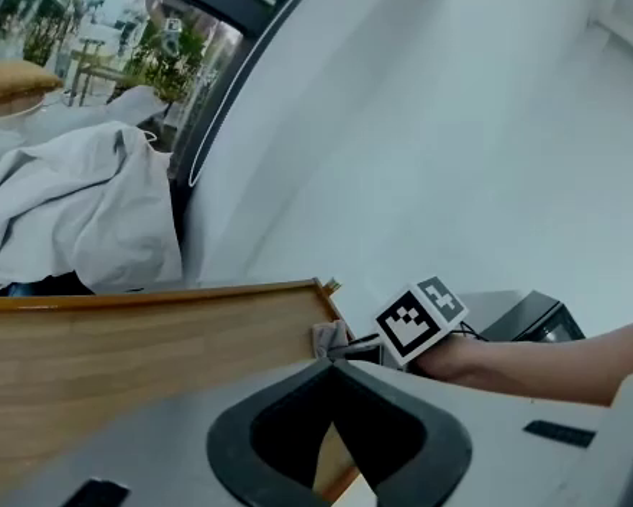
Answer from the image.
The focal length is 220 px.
### Which is closest to the camera between the surface at (219, 120) and the cloth at (327, 337)?
cloth at (327, 337)

### Which would the camera see as farther away: the surface at (243, 180) or the surface at (461, 366)?
surface at (243, 180)

### If I'm looking through this camera, how far away is the surface at (482, 265) in mm? No need to be exact. Digits only.
906

### Tell me the distance from the viewpoint to the surface at (251, 187). In mm, please. No need to be exact. Digits only.
375

